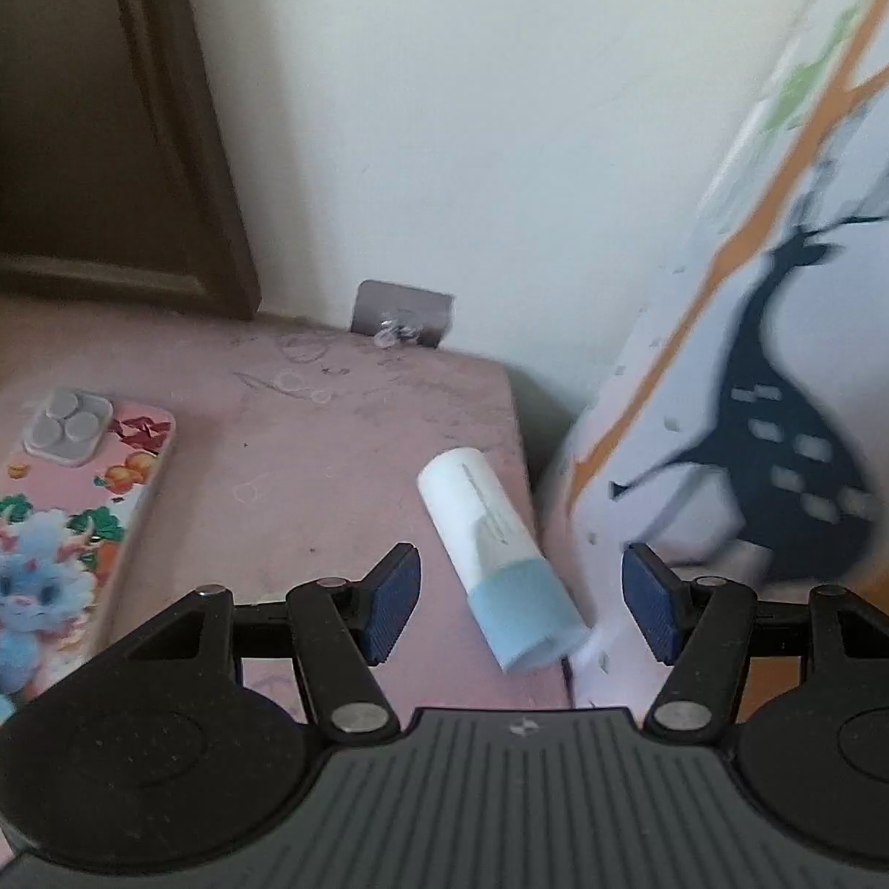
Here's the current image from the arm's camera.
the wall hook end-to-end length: 0.059m
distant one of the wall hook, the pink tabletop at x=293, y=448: The wall hook
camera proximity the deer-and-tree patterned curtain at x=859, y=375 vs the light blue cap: The deer-and-tree patterned curtain
